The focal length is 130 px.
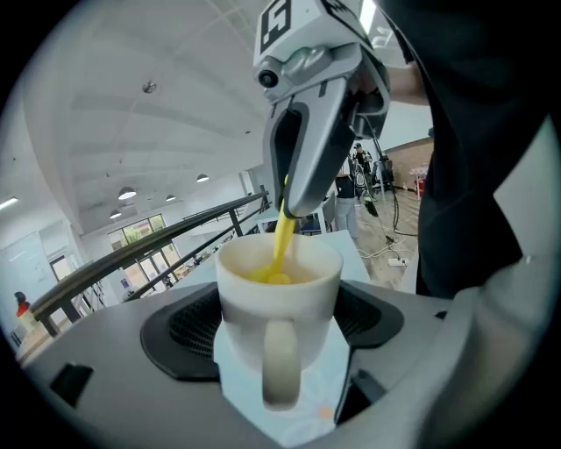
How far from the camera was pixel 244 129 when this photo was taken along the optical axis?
4569 millimetres

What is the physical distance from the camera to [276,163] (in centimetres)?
10.7

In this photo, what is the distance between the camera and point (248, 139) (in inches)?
197.28

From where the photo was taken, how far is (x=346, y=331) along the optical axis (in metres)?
0.061

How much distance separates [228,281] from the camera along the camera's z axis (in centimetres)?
5.5

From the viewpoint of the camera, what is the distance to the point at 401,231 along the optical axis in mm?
1827

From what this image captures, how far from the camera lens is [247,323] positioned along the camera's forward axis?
56 millimetres

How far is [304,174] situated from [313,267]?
0.206ft

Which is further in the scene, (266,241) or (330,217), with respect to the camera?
(330,217)

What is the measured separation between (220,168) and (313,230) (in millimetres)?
5673

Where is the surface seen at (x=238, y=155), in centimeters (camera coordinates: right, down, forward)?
(-177.5, -283.6, 532.4)

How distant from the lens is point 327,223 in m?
1.457

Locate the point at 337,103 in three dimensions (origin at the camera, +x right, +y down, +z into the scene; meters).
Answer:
(0.033, -0.066, 0.057)

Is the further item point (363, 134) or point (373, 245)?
point (373, 245)

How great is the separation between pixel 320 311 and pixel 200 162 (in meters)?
7.038

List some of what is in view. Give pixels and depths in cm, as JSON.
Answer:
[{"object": "white cup", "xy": [279, 290], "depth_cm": 4.8}, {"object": "brush", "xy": [280, 241], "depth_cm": 9.8}]

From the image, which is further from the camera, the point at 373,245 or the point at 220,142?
the point at 220,142

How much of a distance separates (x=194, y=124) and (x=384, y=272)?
549.8cm
